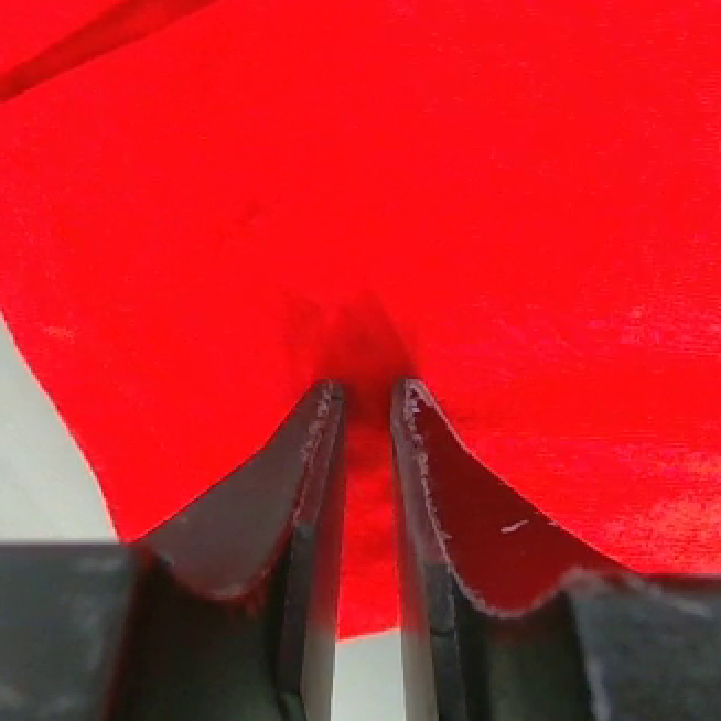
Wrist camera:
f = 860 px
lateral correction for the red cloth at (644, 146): Right: 39 mm.
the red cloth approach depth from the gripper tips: 13 mm.
